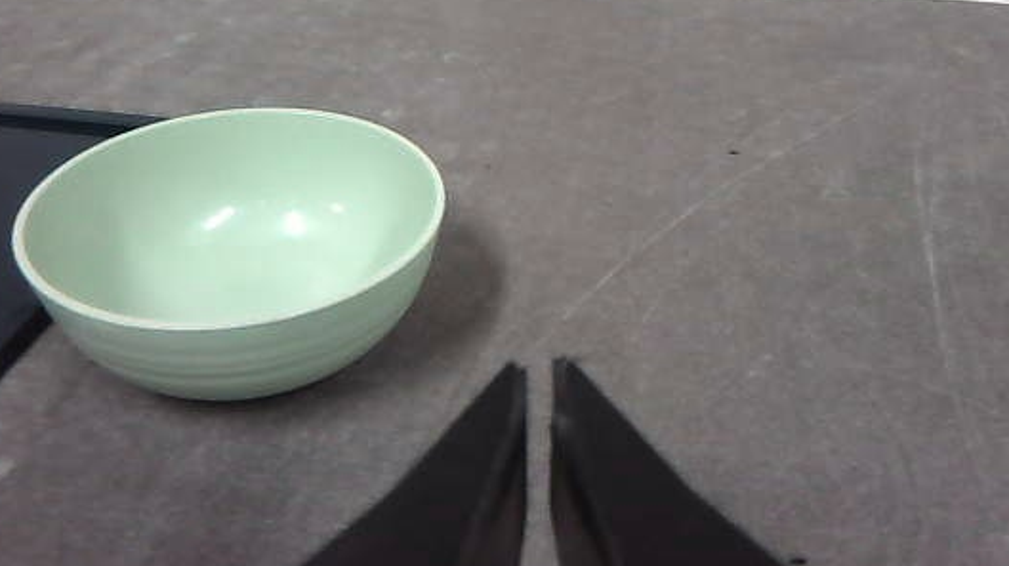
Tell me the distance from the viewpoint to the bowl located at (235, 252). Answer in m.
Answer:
0.356 m.
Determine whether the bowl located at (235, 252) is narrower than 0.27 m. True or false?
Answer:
True.
